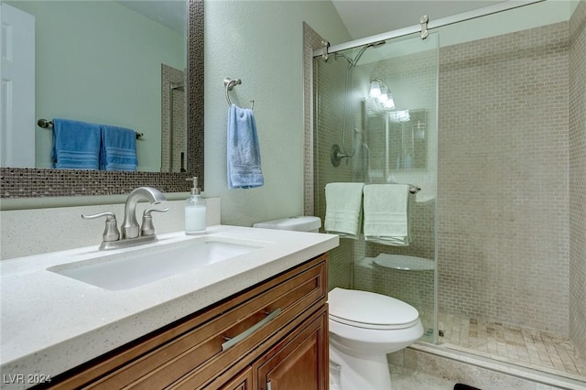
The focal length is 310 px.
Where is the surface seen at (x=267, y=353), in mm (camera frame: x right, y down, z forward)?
(-60, 376, 728)

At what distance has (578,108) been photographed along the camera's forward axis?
1895mm

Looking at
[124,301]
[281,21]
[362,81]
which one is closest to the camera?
[124,301]

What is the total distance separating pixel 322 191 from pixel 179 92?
120cm

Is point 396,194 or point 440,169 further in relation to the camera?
point 440,169

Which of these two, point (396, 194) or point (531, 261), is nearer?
point (396, 194)

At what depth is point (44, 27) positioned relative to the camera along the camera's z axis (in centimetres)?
81

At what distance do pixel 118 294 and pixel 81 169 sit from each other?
1.76 feet

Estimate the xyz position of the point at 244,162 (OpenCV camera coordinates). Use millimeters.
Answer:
(-205, -139, 1309)

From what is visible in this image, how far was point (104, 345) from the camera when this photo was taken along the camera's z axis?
400 millimetres

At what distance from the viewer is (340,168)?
2.15m

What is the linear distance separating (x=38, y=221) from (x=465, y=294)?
8.56 feet

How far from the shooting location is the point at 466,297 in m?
2.35

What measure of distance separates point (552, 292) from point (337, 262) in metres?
1.47

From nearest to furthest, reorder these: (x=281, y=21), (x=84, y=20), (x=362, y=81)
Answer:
(x=84, y=20), (x=281, y=21), (x=362, y=81)

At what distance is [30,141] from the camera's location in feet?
2.56

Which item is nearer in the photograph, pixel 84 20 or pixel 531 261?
pixel 84 20

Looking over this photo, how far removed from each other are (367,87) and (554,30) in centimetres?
136

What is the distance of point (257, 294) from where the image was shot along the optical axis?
0.69 meters

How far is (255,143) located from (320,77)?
105 centimetres

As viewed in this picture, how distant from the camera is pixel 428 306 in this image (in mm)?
1871

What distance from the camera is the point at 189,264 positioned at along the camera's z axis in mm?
980

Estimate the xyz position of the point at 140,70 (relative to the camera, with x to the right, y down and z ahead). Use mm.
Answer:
(-513, -421, 1033)
